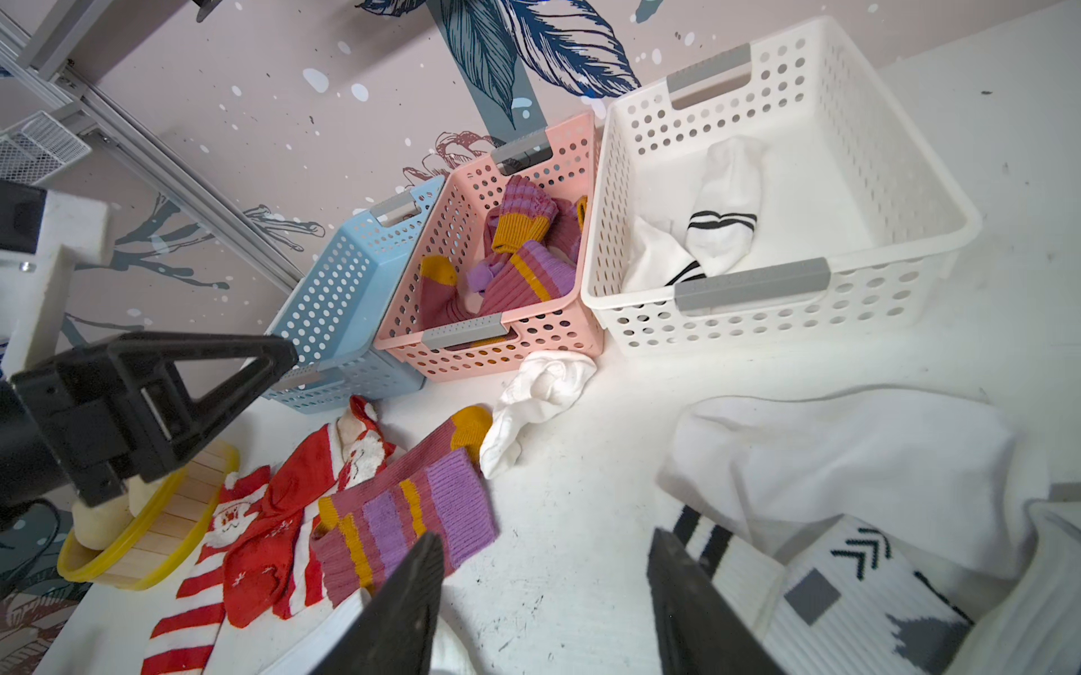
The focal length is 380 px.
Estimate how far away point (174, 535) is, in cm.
41.5
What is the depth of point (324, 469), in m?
0.40
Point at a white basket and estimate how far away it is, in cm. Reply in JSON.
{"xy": [869, 219], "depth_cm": 29.5}
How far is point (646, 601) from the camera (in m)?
0.22
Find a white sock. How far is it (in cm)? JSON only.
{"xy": [722, 223], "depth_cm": 33.8}
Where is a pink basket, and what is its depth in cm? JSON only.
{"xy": [557, 324], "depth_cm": 30.3}
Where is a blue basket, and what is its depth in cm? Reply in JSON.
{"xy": [332, 313], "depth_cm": 55.2}
